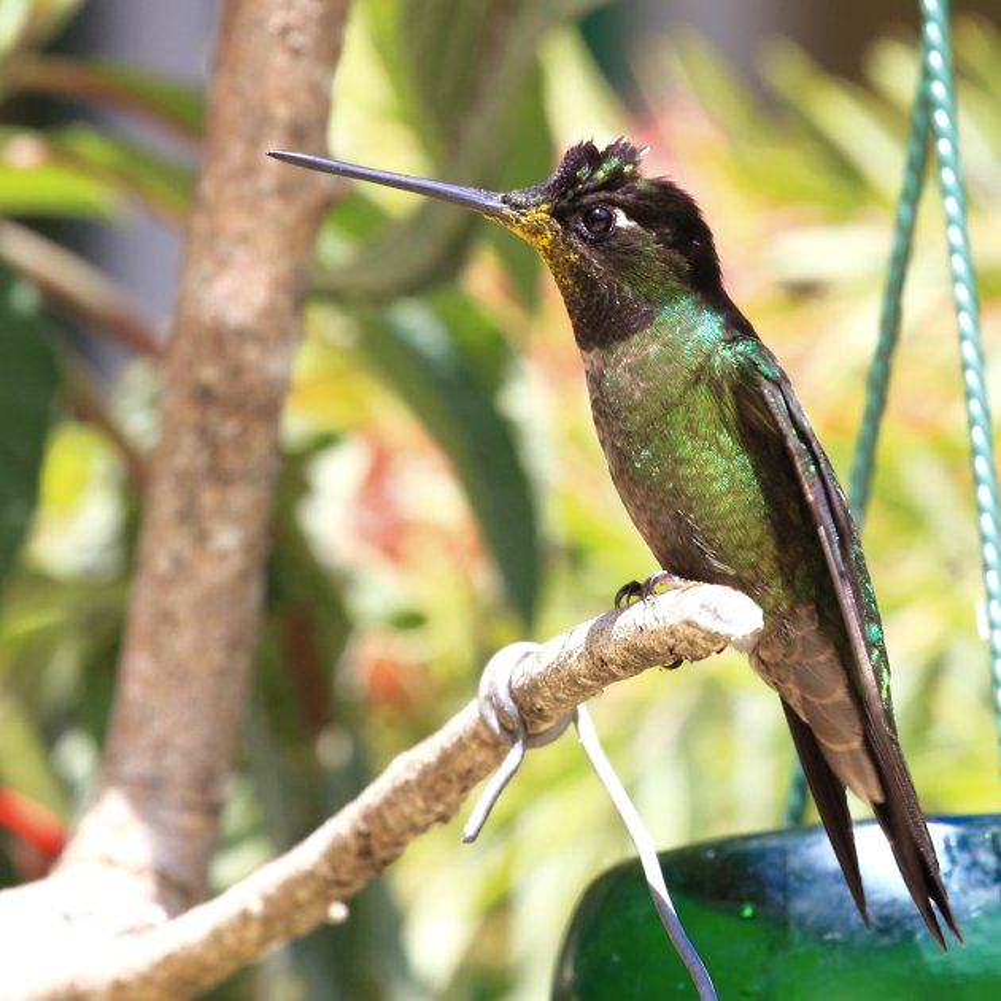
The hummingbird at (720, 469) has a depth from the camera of 35.1 cm.
